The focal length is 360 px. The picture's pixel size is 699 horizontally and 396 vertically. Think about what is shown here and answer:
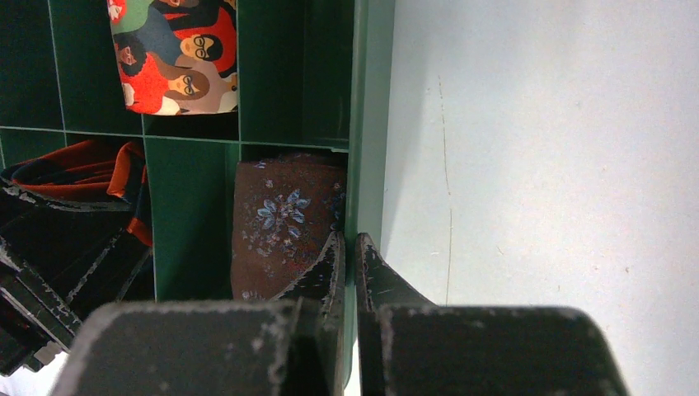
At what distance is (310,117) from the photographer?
218mm

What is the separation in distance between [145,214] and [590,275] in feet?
0.795

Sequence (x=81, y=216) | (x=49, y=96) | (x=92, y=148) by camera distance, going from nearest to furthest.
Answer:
(x=81, y=216) → (x=92, y=148) → (x=49, y=96)

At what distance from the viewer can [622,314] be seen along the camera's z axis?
7.39 inches

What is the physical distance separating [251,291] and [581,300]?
175 mm

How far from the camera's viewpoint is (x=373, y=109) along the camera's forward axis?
15.2cm

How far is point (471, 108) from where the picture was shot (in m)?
0.194

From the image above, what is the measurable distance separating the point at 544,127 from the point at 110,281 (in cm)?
23.1

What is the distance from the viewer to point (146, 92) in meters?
0.153

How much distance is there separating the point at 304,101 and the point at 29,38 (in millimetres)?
188

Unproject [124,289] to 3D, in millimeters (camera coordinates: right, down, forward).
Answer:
(-114, 46, 176)

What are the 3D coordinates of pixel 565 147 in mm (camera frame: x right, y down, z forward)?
(111, -27, 183)

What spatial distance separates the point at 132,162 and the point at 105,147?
3.8cm

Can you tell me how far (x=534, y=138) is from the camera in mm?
187

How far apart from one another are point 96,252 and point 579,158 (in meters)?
0.242

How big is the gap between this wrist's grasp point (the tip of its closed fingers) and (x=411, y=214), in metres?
0.076

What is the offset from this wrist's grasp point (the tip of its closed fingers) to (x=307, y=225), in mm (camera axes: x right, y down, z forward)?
(-18, -7, -3)

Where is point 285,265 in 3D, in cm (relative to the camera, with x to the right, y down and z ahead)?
(-2.8, 2.7, 14.6)

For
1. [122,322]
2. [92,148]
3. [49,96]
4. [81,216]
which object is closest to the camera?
[122,322]

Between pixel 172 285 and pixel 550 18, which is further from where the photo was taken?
pixel 172 285

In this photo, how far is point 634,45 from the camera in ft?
0.547

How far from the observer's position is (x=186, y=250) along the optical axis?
8.43 inches

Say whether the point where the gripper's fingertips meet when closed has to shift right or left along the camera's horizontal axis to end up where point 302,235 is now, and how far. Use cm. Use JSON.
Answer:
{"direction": "left", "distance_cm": 2.0}

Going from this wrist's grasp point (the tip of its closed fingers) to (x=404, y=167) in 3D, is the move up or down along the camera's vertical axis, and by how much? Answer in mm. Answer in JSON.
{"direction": "up", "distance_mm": 37}

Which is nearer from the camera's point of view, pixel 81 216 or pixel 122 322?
pixel 122 322

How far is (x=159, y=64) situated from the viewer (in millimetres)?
148
